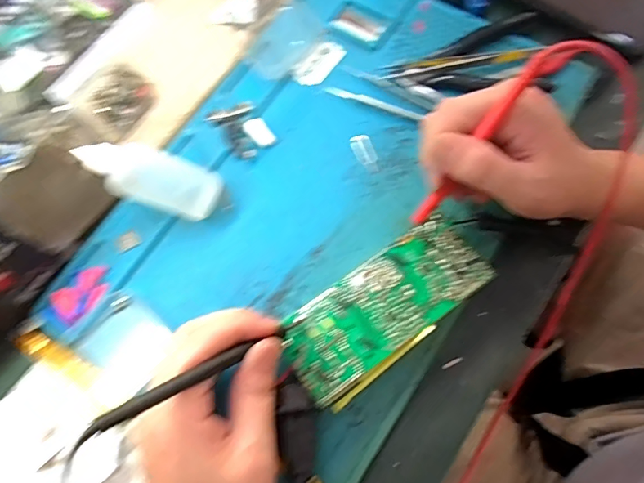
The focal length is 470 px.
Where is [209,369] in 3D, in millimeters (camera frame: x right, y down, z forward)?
(-56, 65, 242)

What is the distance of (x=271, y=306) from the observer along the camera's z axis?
327 mm

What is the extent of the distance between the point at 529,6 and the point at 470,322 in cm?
25.8

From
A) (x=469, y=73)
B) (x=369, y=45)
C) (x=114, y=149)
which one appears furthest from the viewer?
(x=369, y=45)

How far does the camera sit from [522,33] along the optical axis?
1.207 feet

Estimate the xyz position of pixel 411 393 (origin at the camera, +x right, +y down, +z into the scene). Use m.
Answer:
(0.057, 0.097, 0.296)

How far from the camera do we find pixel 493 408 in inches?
19.83

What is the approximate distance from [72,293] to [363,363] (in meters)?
0.213

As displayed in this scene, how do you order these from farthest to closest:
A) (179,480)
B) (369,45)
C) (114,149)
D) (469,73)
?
(369,45)
(469,73)
(114,149)
(179,480)

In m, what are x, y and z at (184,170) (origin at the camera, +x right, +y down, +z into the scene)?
(-0.095, -0.050, 0.336)

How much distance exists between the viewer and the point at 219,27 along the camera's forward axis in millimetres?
420

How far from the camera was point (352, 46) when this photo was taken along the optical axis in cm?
38.6

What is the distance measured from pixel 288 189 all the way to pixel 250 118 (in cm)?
6.7

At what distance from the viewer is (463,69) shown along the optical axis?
1.154ft

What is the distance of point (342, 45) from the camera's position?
0.388 metres

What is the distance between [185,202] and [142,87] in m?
0.124

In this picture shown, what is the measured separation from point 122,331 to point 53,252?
0.075 metres

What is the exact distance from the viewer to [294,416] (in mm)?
279

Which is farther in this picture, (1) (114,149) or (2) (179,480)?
(1) (114,149)

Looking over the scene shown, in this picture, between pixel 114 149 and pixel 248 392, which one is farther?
pixel 114 149

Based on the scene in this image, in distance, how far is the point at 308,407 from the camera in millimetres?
278

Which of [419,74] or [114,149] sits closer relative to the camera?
[114,149]

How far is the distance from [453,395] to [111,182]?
258 millimetres
